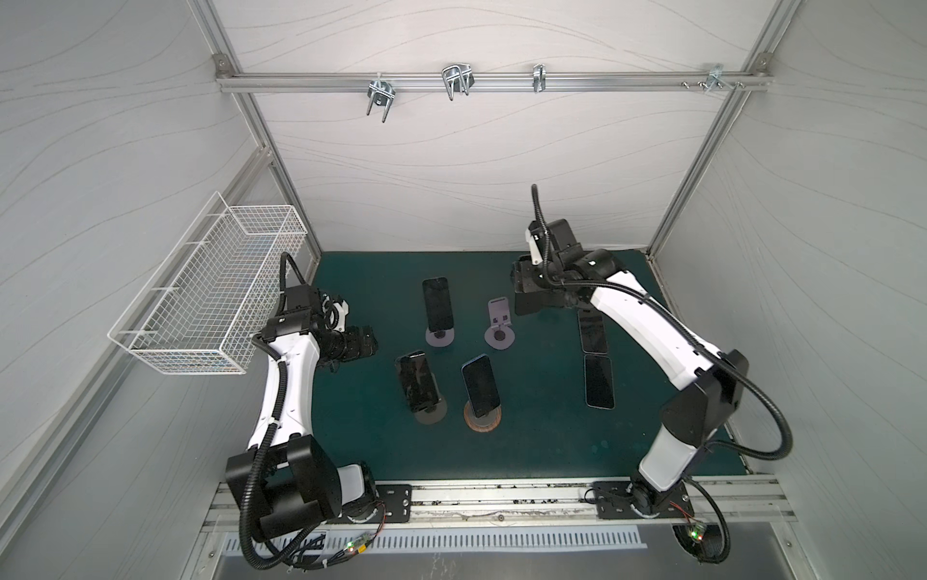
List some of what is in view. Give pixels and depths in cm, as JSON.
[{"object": "blue edged phone", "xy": [478, 378], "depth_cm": 78.4}, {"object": "right metal bracket", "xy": [715, 78], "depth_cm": 78.7}, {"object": "aluminium base rail", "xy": [714, 503], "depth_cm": 73.1}, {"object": "copper base phone stand", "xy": [488, 422], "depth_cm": 86.3}, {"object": "white vent strip", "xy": [432, 540], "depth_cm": 71.2}, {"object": "back left black phone", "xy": [438, 307], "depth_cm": 96.0}]
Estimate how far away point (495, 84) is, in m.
0.817
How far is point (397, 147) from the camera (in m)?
0.969
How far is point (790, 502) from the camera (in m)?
0.758
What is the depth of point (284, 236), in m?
0.738
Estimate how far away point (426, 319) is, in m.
0.960
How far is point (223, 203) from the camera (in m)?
0.768
